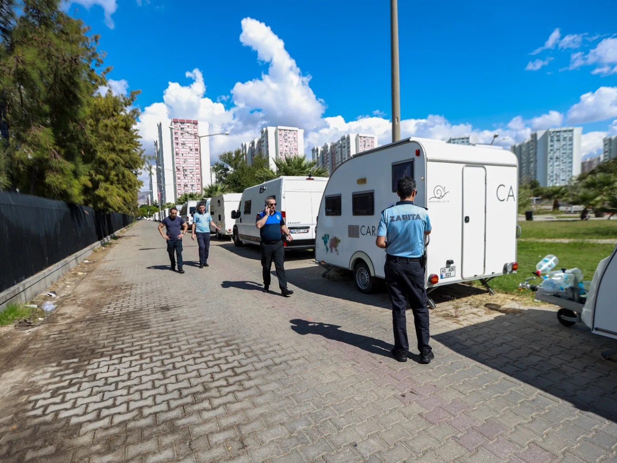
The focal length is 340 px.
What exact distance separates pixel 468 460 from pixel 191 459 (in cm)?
198

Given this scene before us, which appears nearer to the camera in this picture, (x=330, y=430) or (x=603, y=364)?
(x=330, y=430)

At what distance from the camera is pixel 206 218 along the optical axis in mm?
11447

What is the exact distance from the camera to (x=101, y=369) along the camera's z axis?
4.01 m

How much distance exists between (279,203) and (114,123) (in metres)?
13.7

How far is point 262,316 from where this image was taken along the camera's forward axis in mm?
5870

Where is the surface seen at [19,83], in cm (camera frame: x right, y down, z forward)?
(-847, -433, 986)

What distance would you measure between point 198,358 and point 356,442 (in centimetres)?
237

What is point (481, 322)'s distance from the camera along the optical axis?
17.4ft

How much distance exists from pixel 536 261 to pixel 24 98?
50.6 ft

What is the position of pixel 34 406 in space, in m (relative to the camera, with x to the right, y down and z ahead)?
(-2.64, 1.68, 3.23)

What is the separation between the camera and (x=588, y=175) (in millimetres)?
27739

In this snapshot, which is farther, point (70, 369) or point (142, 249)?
point (142, 249)

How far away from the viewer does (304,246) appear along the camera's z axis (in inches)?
480

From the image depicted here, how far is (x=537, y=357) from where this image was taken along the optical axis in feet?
13.4

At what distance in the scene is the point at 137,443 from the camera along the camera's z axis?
264cm

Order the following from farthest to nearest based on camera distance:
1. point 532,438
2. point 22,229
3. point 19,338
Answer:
1. point 22,229
2. point 19,338
3. point 532,438

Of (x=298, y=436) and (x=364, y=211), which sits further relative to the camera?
(x=364, y=211)

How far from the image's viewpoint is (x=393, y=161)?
6055 millimetres

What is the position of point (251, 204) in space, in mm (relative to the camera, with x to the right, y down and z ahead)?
(-2502, -1162, 14883)

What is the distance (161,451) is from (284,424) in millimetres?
955

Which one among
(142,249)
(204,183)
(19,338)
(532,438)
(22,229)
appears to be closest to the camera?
(532,438)

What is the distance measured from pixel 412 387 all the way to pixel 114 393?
299cm
